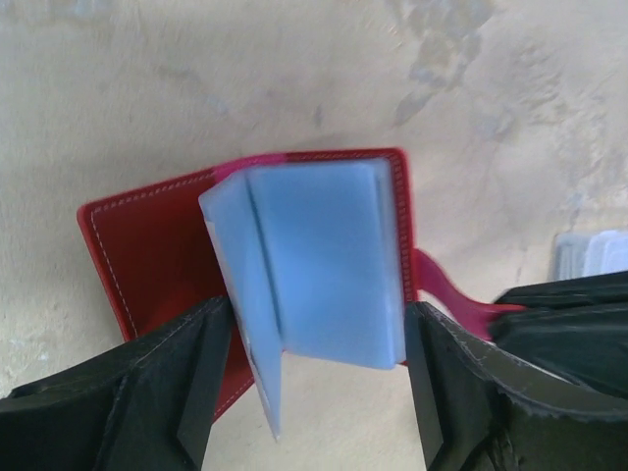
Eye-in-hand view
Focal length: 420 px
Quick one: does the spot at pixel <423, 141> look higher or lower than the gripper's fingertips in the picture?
higher
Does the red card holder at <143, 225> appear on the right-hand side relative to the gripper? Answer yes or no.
no
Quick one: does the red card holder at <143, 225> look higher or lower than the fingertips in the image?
higher
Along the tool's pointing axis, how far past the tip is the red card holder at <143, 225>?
0.026 metres
